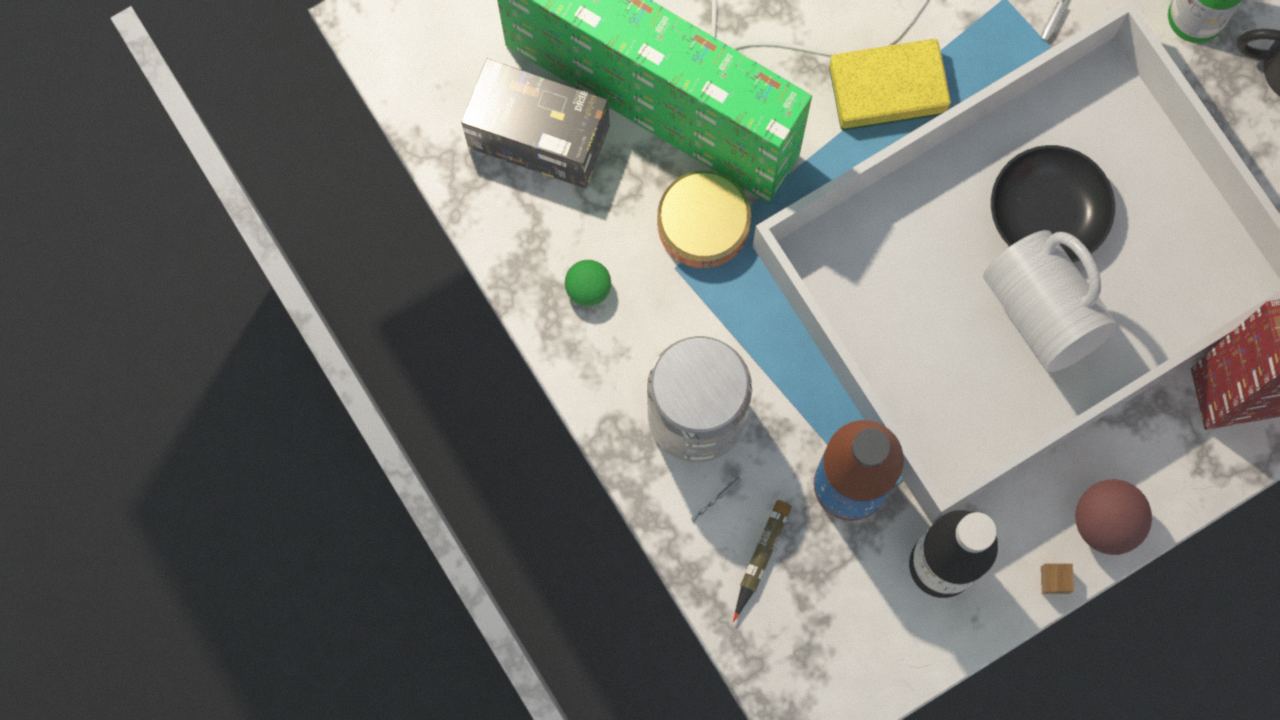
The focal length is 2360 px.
farther from lens, the point at (x=298, y=655) or the bottle seen at (x=858, y=470): The point at (x=298, y=655)
camera depth of the point at (x=201, y=340): 10 ft
the point at (x=781, y=261) depth estimate: 7 ft
